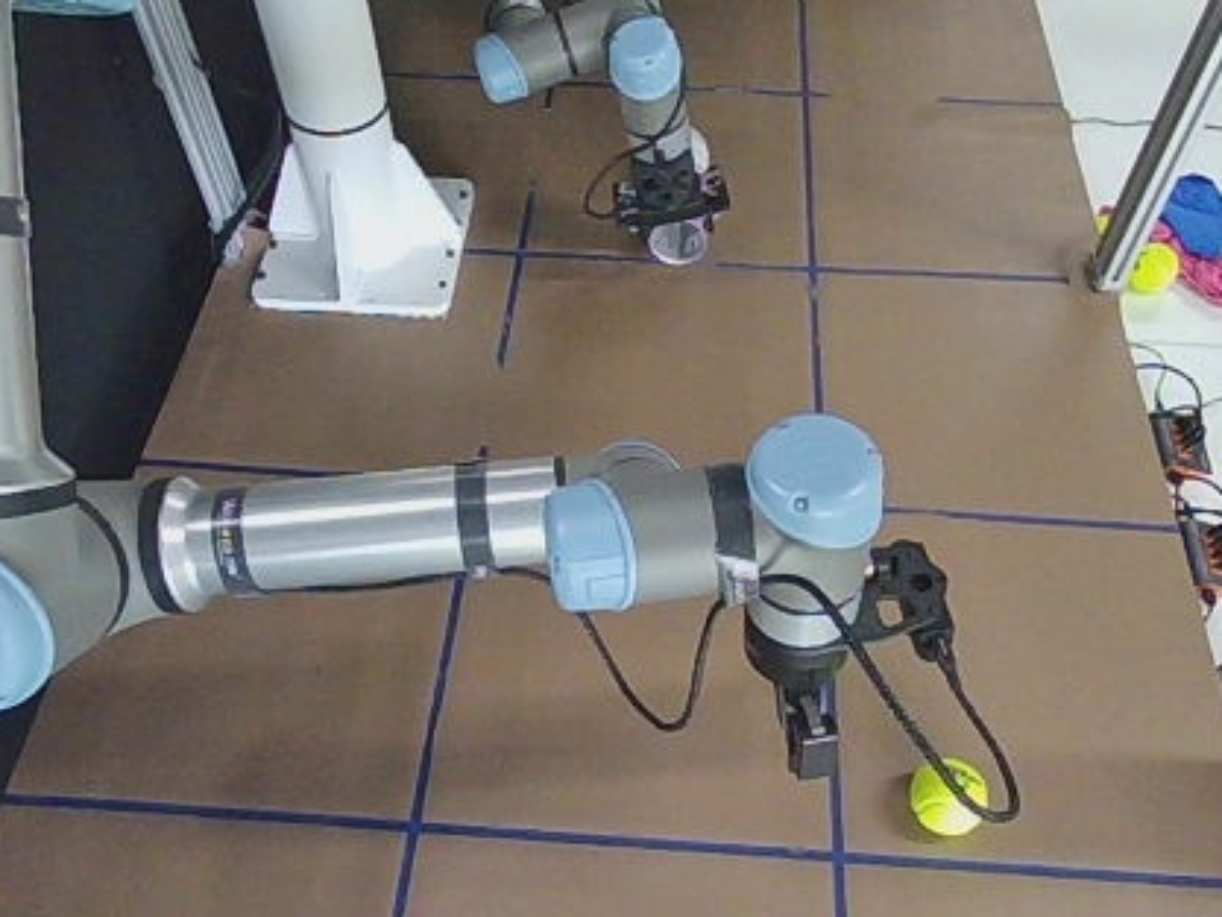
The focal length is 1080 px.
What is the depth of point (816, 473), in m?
0.588
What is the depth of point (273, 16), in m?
1.168
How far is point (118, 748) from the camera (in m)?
1.065
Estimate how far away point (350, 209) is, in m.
1.349
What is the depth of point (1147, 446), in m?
1.291
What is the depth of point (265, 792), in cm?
103.9
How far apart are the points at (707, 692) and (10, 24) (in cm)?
79.8
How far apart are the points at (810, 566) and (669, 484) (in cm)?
9.3
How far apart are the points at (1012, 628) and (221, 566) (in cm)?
80.7
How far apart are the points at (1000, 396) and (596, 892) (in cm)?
77.7
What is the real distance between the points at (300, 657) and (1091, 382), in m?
0.998
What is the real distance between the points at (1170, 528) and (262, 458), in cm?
104.6
